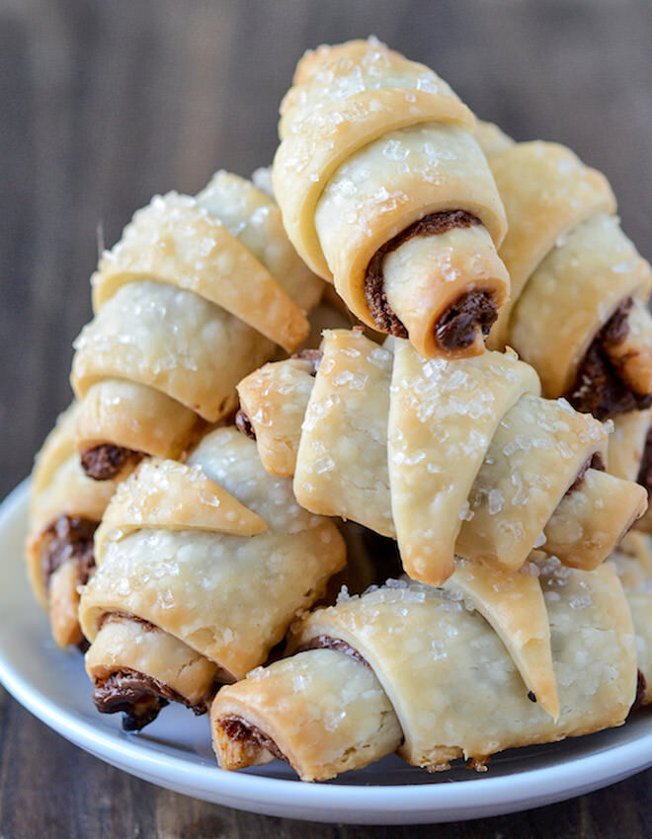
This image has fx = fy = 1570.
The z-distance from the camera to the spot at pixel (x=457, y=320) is 23.9 cm.
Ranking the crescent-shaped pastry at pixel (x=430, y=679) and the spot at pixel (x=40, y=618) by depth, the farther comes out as the spot at pixel (x=40, y=618).
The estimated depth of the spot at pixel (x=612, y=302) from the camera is 27.7 cm.
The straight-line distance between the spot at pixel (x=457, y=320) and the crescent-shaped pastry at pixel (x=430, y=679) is 5.7 cm.
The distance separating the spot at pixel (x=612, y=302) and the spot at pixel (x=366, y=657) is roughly 7.8 cm.
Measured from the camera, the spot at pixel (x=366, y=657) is 25.1 cm away.
